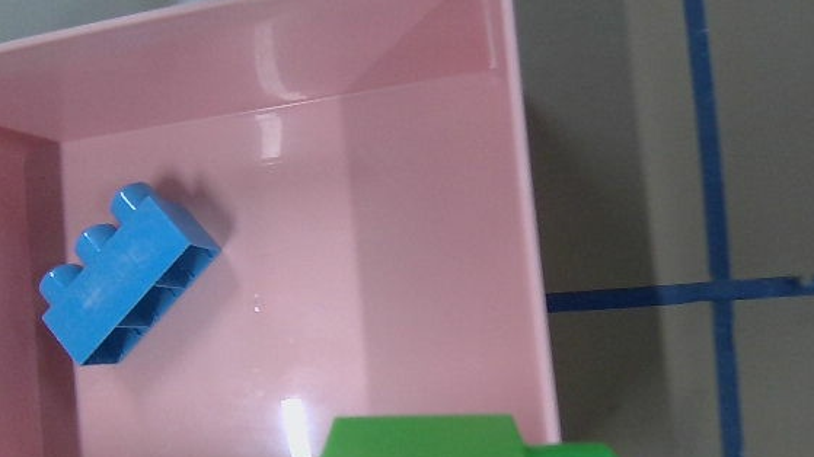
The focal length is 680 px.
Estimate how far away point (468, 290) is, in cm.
36.1
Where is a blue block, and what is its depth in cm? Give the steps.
Position in the image: (141, 262)
Endpoints: (60, 341), (181, 207)
Apparent size = sqrt((181 - 60)^2 + (341 - 207)^2) = 181 px
Actual size ≈ 9.8 cm
Distance from the camera = focal length * actual size / apparent size = 680 * 9.8 / 181 = 36.8 cm
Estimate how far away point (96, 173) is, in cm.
40.9
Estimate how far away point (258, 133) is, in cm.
38.7
